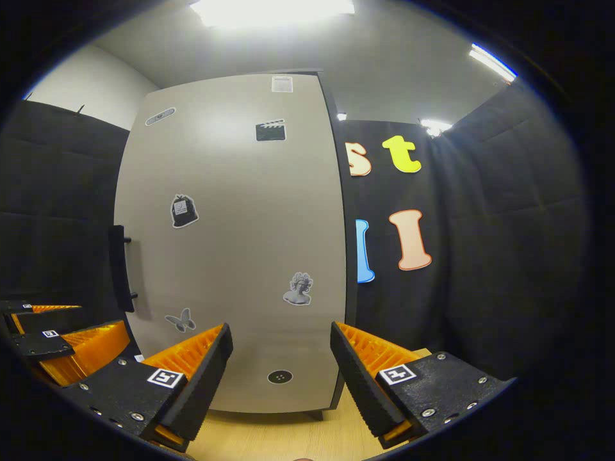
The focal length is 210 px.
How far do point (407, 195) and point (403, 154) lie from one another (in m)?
0.328

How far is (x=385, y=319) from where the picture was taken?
29.37 inches

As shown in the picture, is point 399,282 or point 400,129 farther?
point 400,129

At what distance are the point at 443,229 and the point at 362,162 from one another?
580mm

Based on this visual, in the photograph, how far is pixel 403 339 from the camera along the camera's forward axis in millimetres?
718

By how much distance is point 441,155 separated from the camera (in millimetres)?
954

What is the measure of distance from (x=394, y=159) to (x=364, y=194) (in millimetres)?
352

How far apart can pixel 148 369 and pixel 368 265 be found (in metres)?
0.842

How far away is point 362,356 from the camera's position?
9.6 centimetres

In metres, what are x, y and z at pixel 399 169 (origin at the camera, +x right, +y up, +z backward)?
(0.512, 0.371, -0.998)

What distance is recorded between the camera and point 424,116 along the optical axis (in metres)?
1.133

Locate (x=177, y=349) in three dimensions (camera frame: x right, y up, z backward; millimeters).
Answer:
(-75, -82, -84)

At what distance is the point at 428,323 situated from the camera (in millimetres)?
729

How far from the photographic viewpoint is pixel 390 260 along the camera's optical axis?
82.2 cm

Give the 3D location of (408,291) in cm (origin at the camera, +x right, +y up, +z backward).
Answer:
(44.5, -28.8, -77.4)

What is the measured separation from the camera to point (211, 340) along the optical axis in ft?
0.362

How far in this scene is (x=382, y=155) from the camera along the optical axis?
3.439ft

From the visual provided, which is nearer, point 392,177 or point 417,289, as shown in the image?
point 417,289

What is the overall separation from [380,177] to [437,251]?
1.640 ft

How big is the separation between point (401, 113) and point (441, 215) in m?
0.934

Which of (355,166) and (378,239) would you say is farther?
(355,166)
